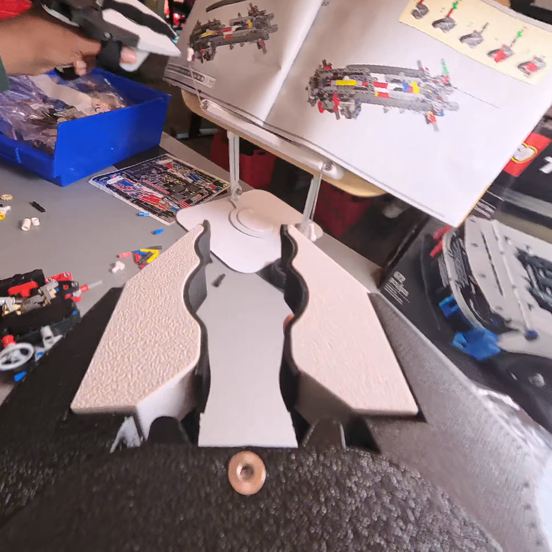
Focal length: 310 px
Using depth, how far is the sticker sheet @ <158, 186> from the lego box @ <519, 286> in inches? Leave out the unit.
20.4
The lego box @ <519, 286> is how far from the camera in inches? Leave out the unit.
13.9
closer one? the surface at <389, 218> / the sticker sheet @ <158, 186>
sticker sheet @ <158, 186>
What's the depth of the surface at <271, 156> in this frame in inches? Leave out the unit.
80.8
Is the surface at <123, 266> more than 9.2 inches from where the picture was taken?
Yes.
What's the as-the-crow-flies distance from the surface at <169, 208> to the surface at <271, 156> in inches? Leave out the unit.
68.0
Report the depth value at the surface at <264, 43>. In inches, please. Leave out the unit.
14.1
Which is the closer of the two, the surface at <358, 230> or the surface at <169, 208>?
surface at <169, 208>
